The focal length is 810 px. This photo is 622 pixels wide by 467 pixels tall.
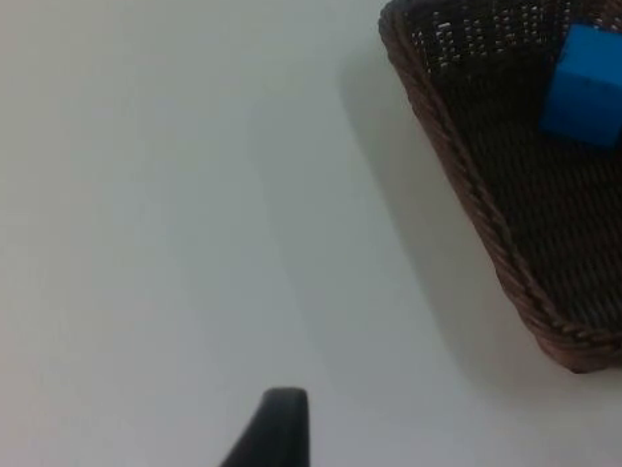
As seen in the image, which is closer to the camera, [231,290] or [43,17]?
[231,290]

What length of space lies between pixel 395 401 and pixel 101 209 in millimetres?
219

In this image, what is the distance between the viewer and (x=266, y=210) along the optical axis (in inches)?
20.06

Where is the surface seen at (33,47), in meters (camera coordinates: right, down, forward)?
(-0.206, -0.139, 0.614)

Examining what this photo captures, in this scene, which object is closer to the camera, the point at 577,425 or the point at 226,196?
the point at 577,425

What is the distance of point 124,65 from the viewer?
0.601 m

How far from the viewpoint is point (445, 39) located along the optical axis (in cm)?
54.9

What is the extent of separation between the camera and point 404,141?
0.548 m

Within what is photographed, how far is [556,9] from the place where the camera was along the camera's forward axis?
22.07 inches

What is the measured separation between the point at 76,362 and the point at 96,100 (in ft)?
0.694

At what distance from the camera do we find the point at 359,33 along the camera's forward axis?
62.4 cm

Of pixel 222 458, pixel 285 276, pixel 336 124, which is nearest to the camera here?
pixel 222 458

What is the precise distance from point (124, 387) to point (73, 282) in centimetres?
7.8

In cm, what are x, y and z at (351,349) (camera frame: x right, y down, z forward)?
(2.2, 6.3, 44.6)

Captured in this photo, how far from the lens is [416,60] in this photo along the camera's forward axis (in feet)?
1.626

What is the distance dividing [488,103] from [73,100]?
28.8 centimetres

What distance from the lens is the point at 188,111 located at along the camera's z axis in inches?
22.38

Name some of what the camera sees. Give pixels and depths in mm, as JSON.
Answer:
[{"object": "basket", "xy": [471, 169], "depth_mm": 438}]
